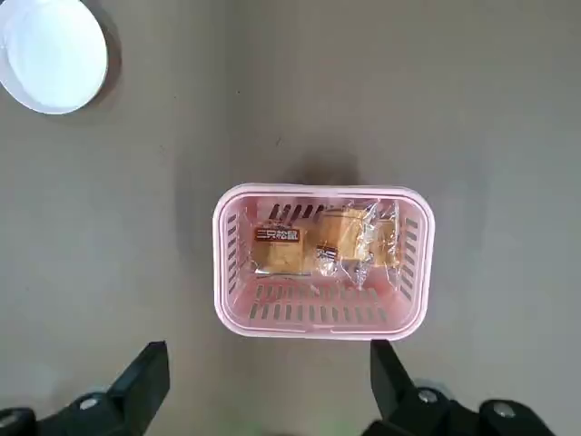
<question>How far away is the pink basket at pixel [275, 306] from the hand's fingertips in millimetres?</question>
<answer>375</answer>
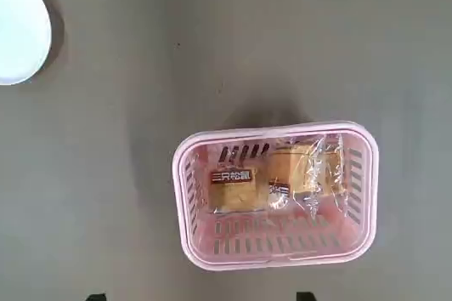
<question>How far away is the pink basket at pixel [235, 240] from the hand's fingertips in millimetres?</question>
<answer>378</answer>
